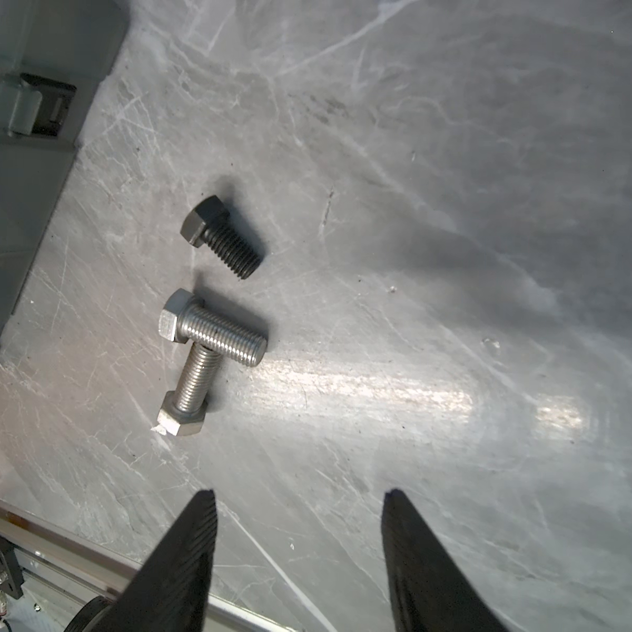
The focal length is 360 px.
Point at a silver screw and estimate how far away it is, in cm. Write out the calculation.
Position in the image: (189, 321)
Edges: (163, 308), (262, 357)
Span in the image = √((262 − 163)² + (357 − 308)²) = 110 px
Actual span ≈ 5.1 cm
Distance from the camera = focal length × actual span / span in the image = 360 × 5.1 / 110 = 16.7 cm
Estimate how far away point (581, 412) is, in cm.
12.6
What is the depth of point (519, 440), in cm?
13.7
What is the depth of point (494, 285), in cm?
12.7
